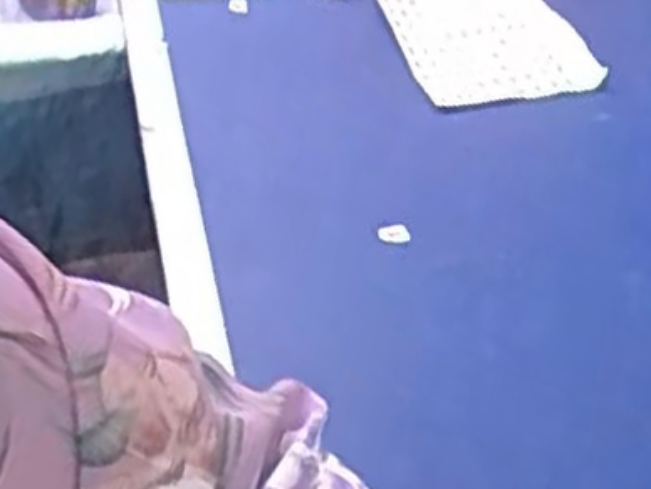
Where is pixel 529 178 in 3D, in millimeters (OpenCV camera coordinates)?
(95, -30, 589)

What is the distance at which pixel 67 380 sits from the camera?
0.32 meters

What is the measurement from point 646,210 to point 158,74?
250 mm

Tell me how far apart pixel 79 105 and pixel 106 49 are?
0.05 m

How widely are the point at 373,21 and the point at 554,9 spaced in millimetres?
106

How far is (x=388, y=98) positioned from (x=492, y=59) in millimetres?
70

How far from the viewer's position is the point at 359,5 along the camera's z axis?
69.4 cm

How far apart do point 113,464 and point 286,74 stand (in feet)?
1.24

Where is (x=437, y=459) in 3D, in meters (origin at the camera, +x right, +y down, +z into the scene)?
(0.040, 0.077, 0.463)

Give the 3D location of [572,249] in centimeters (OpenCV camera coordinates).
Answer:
(10.9, 0.3, 55.3)

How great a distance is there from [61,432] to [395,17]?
0.44 metres

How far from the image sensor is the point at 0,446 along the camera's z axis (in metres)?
0.30

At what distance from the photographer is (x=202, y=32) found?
69.4cm

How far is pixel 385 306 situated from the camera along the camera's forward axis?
0.54 m

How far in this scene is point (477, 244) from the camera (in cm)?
54.8

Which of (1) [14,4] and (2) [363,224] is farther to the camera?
(1) [14,4]

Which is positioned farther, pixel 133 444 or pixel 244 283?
pixel 244 283

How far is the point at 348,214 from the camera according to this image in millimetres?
582

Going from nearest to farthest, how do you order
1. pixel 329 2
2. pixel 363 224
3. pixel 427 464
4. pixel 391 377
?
pixel 427 464, pixel 391 377, pixel 363 224, pixel 329 2

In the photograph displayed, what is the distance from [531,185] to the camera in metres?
0.58

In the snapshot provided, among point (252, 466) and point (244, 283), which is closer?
point (252, 466)

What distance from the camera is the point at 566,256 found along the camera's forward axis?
21.63 inches

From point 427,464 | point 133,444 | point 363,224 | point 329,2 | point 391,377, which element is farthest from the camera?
point 329,2
